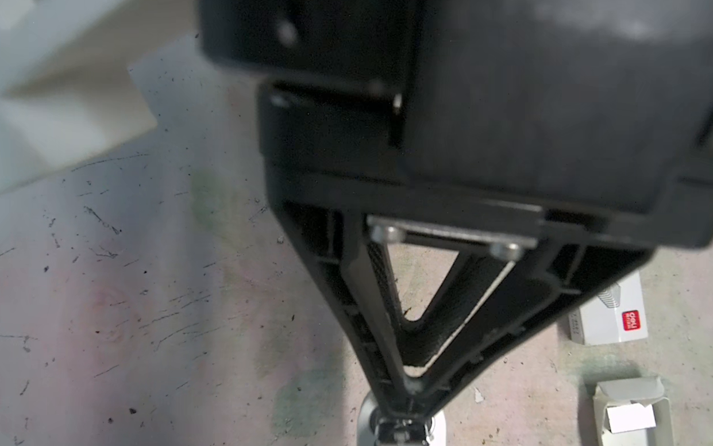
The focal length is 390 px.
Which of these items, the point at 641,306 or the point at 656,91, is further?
the point at 641,306

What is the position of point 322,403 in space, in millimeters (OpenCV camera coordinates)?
(-18, 94, 209)

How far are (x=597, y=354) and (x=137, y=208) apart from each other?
269 mm

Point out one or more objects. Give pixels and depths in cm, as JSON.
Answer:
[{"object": "sleeve", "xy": [608, 312], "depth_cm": 16.7}]

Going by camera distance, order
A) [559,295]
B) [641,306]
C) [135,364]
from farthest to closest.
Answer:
1. [135,364]
2. [641,306]
3. [559,295]

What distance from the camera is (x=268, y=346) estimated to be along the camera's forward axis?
21.9 centimetres

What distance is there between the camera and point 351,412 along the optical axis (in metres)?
0.204

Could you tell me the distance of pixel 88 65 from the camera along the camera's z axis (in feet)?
0.256

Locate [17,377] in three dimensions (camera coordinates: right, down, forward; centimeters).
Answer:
(-20.4, 8.9, 25.2)

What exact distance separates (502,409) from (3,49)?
0.211m

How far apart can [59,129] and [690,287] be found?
0.808 ft

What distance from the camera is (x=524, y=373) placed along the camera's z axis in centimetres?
18.7

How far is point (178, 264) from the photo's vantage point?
0.237 metres

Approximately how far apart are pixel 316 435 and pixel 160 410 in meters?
0.094

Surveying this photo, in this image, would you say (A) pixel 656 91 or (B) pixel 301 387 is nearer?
(A) pixel 656 91

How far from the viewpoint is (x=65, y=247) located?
0.254 meters

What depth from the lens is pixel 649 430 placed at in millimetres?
170

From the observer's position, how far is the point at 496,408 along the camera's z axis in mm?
188
